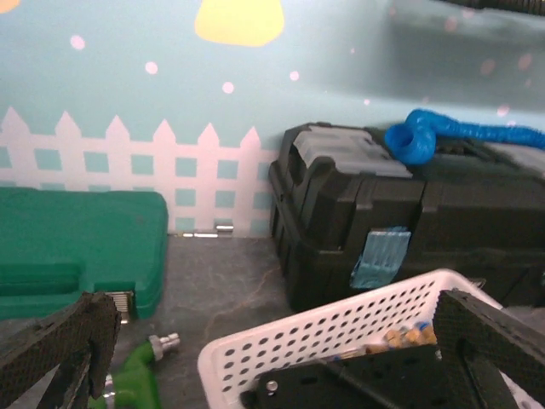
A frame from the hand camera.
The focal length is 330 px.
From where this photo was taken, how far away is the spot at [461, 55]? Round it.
around 49 centimeters

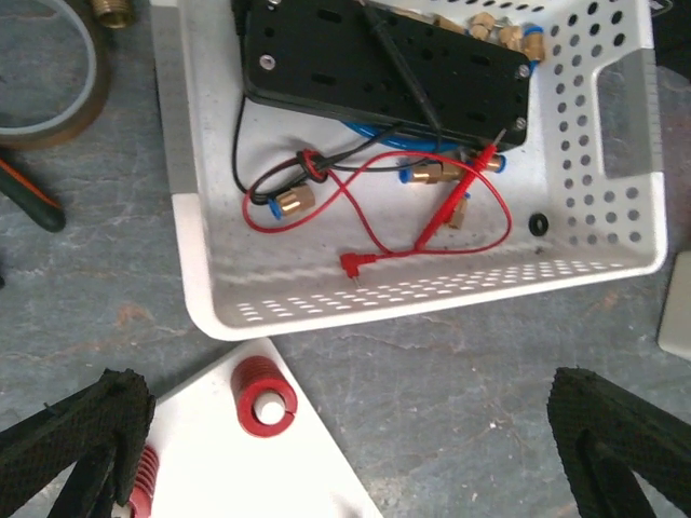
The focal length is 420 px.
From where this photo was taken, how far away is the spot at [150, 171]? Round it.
around 25 centimeters

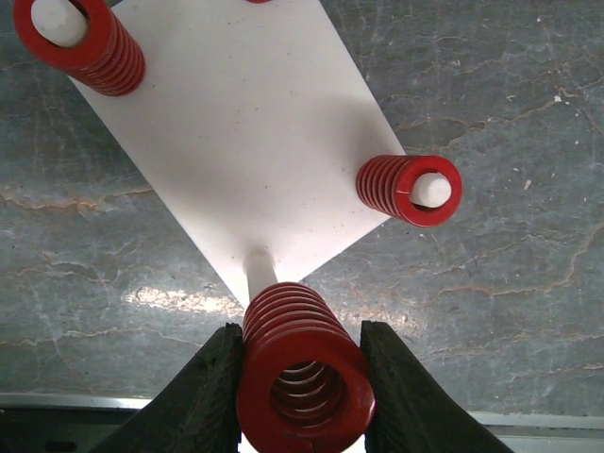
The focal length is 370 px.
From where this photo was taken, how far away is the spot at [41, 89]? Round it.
around 18 centimeters

